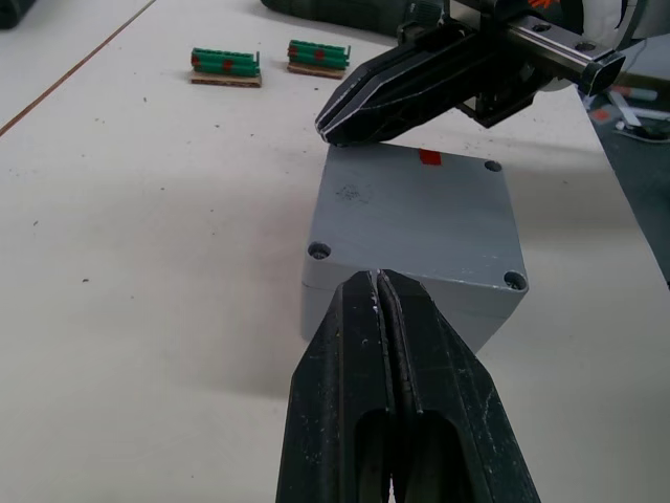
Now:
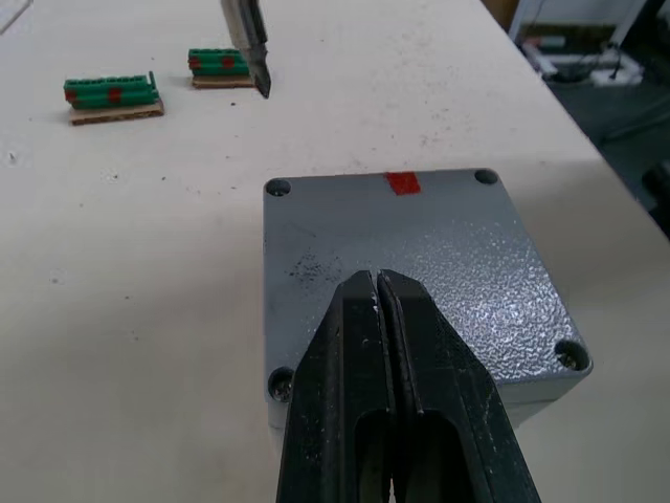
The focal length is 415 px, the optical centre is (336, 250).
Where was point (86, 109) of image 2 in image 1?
[203, 72]
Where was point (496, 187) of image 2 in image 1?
[498, 174]
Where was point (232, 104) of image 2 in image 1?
[316, 89]
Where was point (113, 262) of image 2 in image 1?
[206, 185]
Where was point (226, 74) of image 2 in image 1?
[316, 65]
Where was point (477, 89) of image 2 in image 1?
[527, 114]
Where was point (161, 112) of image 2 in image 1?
[259, 85]
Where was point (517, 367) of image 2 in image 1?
[476, 279]
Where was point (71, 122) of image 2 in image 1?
[191, 80]
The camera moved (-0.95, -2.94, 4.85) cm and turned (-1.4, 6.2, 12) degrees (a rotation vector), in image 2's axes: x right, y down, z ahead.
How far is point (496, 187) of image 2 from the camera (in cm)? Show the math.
Same point in image 1: (498, 174)
Lens distortion: small
Corrected for the turn = (498, 174) rotated by (1.4, -6.2, -12) degrees = (430, 140)
Parallax in x = 430 − 496 = -66 px
Pixels from centre = 430 − 336 = 94 px
Depth = (focal length × move right − pixels from centre × move ahead) / parallax = (415 × (-0.95) − 94 × 4.85) / (-66) = (-394.25 − 455.9) / (-66) = -850.15 / (-66) = 12.9 cm
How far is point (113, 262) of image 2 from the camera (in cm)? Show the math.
Same point in image 1: (206, 185)
Lens distortion: small
Corrected for the turn = (206, 185) rotated by (1.4, -6.2, -12) degrees = (142, 206)
Parallax in y = 206 − 262 = -56 px
Pixels from centre = 206 − 250 = -44 px
Depth = (focal length × move down − pixels from centre × move ahead) / parallax = (415 × (-2.94) − (-44) × 4.85) / (-56) = (-1220.1 − (-213.4)) / (-56) = -1006.7 / (-56) = 18.0 cm
